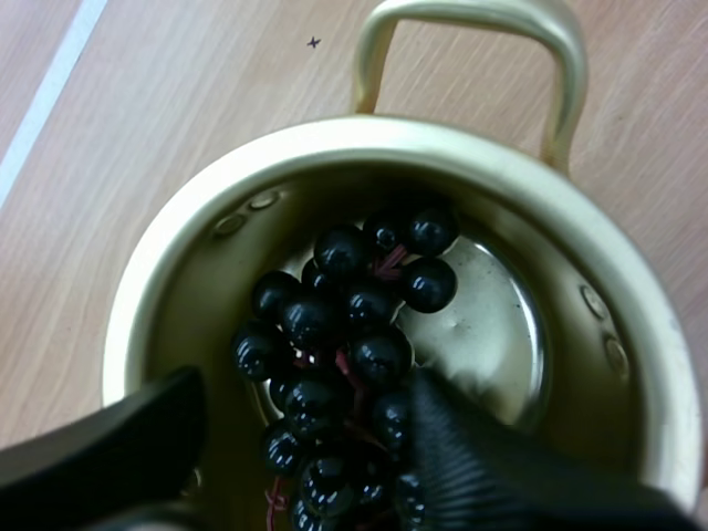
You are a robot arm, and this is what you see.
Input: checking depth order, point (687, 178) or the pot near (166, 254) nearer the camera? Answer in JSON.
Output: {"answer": "pot near (166, 254)"}
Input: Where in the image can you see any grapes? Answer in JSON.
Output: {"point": [337, 326]}
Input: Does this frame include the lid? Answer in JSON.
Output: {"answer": false}
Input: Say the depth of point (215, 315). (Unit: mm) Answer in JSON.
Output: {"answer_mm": 158}
